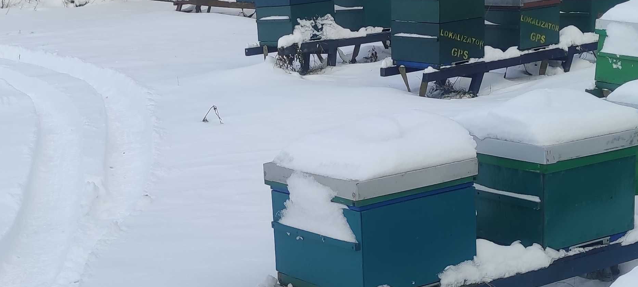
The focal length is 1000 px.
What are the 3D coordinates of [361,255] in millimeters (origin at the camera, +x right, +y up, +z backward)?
(160, -440, -3900)

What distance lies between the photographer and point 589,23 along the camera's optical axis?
1008 centimetres

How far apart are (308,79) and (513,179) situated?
573cm

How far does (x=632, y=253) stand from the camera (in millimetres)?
4745

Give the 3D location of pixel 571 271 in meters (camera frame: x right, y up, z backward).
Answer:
(1.11, -0.57, -4.52)

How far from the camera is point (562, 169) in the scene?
14.3 ft

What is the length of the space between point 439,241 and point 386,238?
11.5 inches

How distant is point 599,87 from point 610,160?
3.56m

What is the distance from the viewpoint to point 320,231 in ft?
13.3

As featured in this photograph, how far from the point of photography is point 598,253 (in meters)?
4.62

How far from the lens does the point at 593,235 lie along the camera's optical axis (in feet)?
15.0

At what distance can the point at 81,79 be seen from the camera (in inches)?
431

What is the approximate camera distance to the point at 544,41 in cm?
978

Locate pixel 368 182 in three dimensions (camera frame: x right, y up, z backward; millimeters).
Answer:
(183, -151, -3803)

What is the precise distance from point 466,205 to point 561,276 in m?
0.66

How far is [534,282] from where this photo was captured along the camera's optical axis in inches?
173

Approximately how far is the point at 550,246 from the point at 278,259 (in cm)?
119
